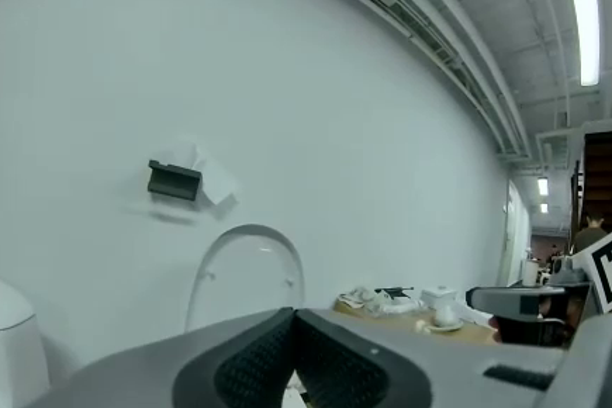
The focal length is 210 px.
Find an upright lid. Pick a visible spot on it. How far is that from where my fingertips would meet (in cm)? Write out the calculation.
Where the fingertips would meet: pixel (309, 305), depth ≈ 11.0 cm
Upright lid: pixel (246, 273), depth ≈ 65.1 cm
Ahead = object depth − fingertip depth = 65.1 − 11.0 = 54.1 cm
Right of the fingertips ≈ -16.2 cm
Down from the fingertips ≈ 15.6 cm
Total distance = √(ahead² + right² + down²) = √(54.1² + (-16.2)² + 15.6²) = 58.6 cm
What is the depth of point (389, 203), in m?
1.224
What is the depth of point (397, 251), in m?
1.264
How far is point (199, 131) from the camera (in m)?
0.747
